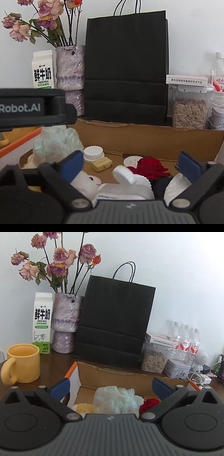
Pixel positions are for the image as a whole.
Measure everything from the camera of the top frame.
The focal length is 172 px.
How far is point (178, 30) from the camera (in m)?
0.50
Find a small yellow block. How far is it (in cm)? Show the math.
Pixel: (102, 164)
Endpoints: (92, 169), (110, 159)
Size in the image = √((110 - 92)² + (169 - 159)²) = 21 px
Real size ≈ 3.6 cm
Depth = focal length · real size / size in the image = 172 · 3.6 / 21 = 29.5 cm
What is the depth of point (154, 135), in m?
0.30
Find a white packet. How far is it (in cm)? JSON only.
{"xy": [126, 193], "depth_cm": 16.0}
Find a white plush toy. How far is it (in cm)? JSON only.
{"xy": [89, 182], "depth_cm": 19.4}
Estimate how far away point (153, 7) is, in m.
0.50
